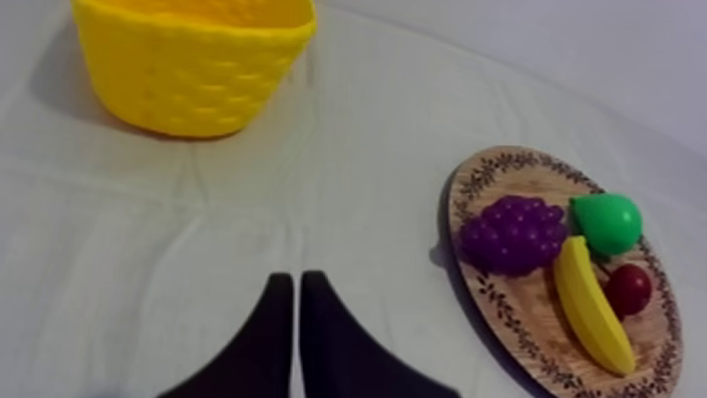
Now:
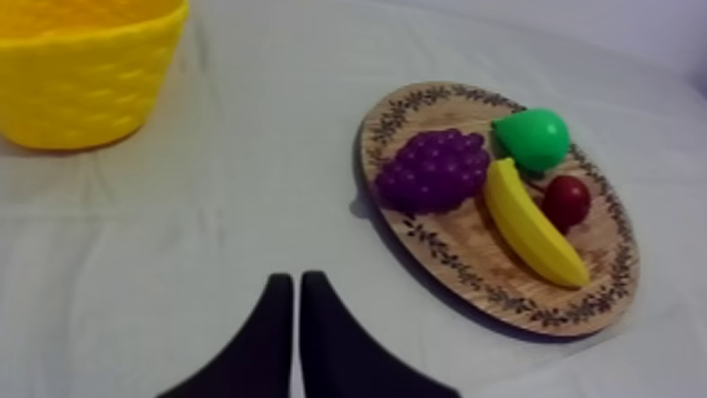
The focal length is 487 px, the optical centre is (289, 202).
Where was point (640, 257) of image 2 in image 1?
[682, 357]
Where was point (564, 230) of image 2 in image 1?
[621, 317]
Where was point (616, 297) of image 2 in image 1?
[655, 391]
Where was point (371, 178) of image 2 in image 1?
[454, 229]
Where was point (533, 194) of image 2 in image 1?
[599, 276]
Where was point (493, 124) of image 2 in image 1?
[572, 200]
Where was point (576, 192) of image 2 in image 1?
[639, 282]
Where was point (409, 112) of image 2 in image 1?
[498, 172]
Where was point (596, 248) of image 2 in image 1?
[645, 340]
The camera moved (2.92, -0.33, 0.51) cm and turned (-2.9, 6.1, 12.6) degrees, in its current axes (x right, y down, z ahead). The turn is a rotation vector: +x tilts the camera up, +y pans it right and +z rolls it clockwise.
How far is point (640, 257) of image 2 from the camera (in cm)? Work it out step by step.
Match in image 1: (682, 357)
Lens distortion: too large to triangulate
Depth ≈ 42.2 cm
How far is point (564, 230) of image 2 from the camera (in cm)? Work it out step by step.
Match in image 1: (621, 317)
Lens distortion: too large to triangulate
Depth ≈ 41.6 cm
